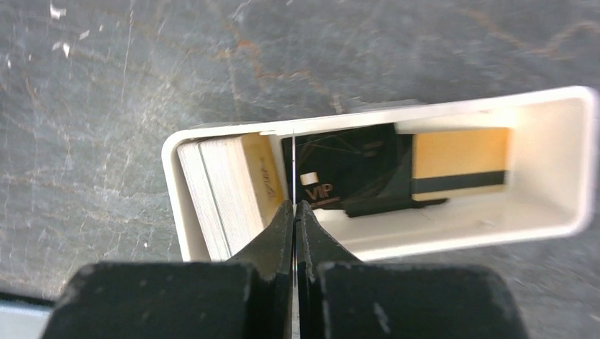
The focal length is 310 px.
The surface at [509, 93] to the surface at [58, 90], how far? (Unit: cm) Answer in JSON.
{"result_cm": 35.1}
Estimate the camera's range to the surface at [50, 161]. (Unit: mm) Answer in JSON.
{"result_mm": 240}
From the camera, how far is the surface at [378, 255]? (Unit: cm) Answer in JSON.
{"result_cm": 20.3}
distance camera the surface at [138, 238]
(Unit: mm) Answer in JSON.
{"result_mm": 256}
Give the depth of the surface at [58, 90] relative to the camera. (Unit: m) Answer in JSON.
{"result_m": 0.230}
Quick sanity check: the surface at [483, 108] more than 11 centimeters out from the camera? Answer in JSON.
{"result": true}
